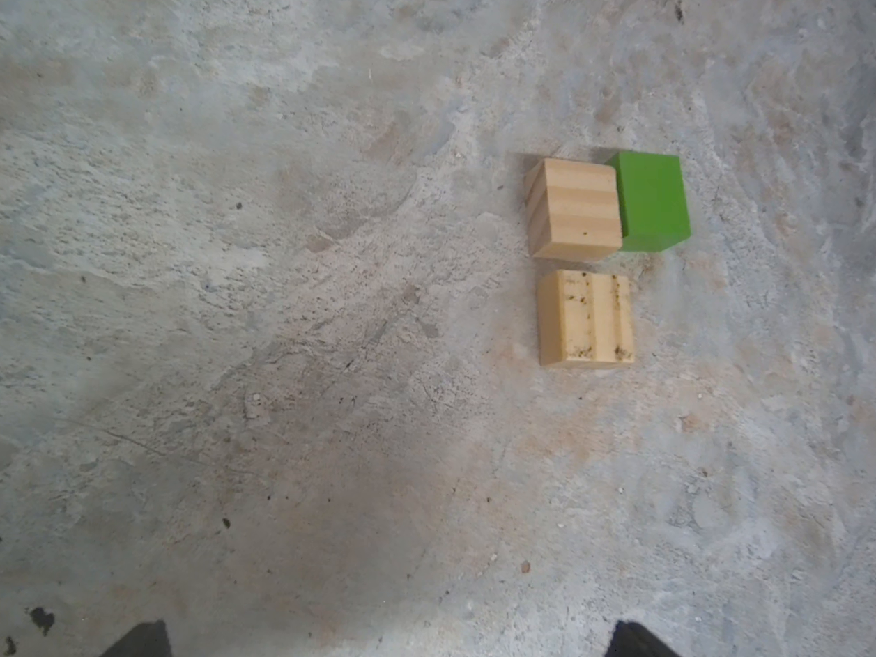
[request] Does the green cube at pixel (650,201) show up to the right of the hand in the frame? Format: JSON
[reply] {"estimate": true}
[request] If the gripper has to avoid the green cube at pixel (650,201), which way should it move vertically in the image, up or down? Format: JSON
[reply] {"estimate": "down"}
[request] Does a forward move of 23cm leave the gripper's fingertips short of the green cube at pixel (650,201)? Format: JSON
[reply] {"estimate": false}
